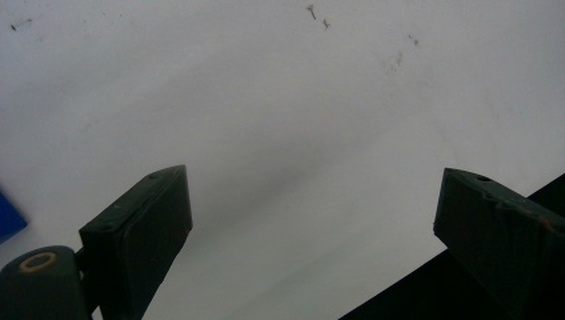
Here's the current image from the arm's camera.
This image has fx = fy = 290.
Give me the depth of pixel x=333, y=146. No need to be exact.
approximately 16 centimetres
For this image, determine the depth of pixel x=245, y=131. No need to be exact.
approximately 16 centimetres
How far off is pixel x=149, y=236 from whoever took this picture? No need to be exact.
approximately 7 centimetres
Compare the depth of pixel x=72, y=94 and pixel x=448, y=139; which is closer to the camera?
pixel x=72, y=94
